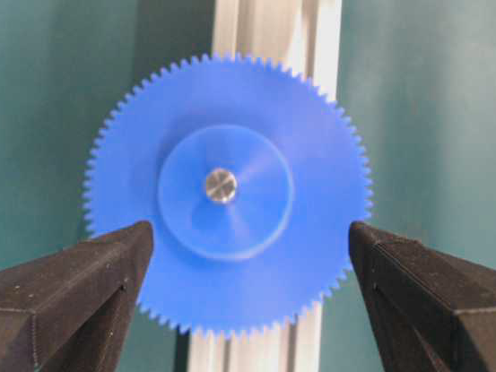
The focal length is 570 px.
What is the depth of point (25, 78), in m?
0.292
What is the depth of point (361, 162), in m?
0.226
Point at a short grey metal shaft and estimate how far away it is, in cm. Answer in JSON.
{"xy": [221, 186], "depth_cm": 20.2}
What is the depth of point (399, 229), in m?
0.277
